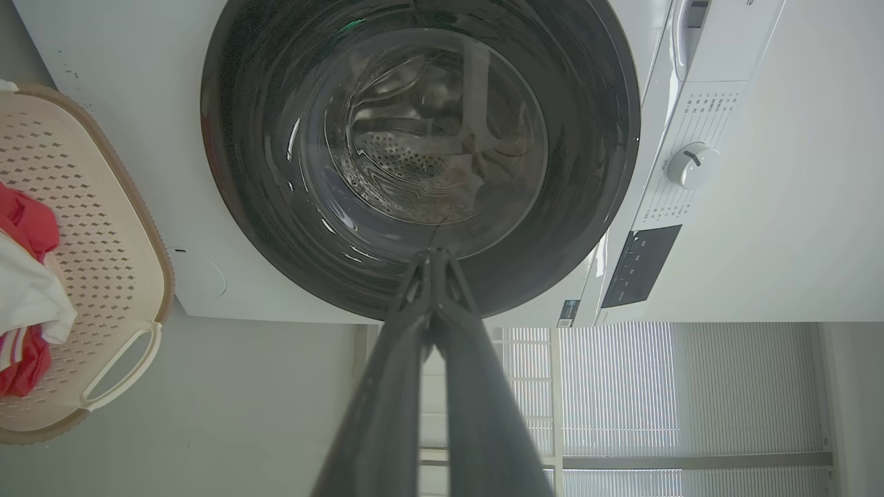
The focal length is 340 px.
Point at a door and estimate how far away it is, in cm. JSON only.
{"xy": [587, 172], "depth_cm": 39.5}
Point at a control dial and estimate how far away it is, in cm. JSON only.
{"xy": [693, 166], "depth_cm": 41.7}
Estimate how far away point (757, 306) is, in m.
0.627
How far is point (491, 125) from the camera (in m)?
0.433
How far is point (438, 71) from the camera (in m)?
0.405
